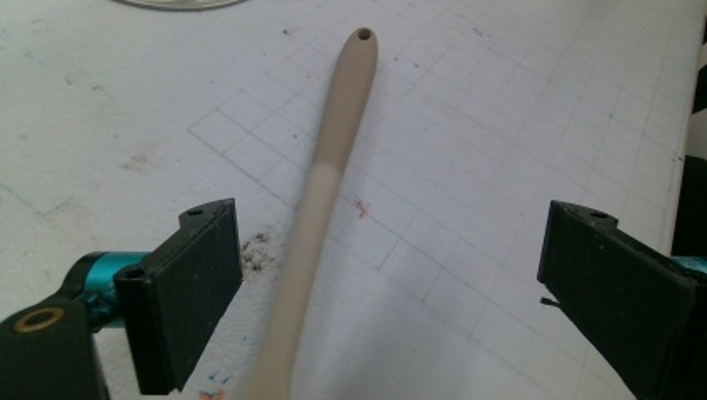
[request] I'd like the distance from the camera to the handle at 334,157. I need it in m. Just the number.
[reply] 0.181
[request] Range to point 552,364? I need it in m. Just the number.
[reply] 0.155
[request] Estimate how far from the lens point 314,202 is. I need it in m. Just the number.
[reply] 0.169
